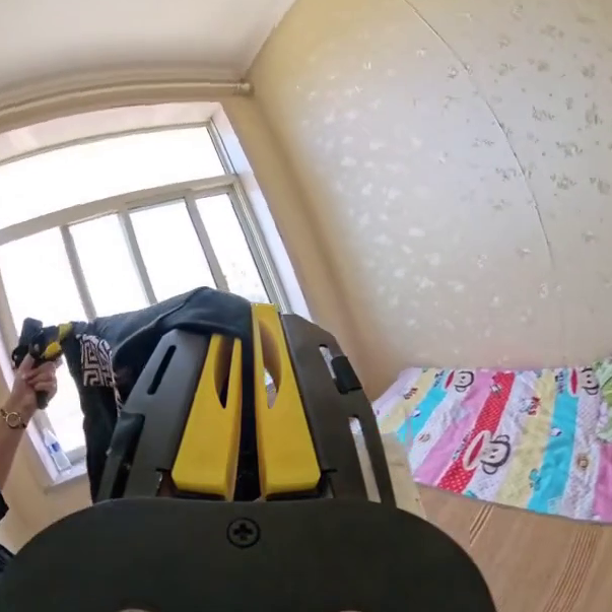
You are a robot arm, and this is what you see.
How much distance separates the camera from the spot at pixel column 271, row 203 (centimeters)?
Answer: 222.1
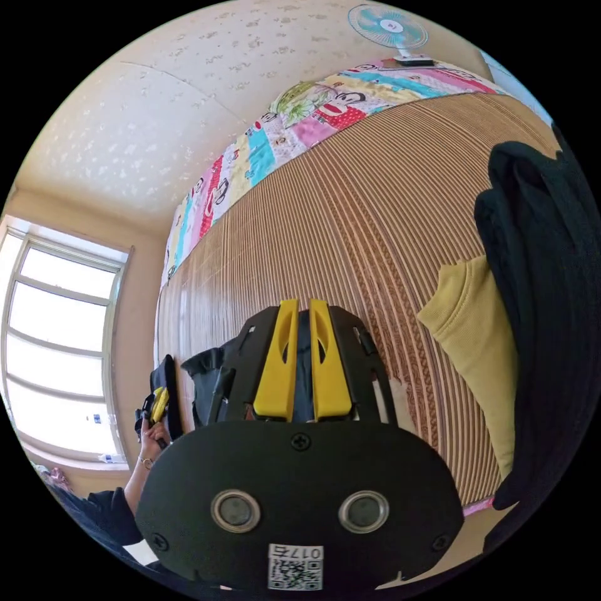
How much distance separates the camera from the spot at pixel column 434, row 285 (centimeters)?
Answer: 23.2
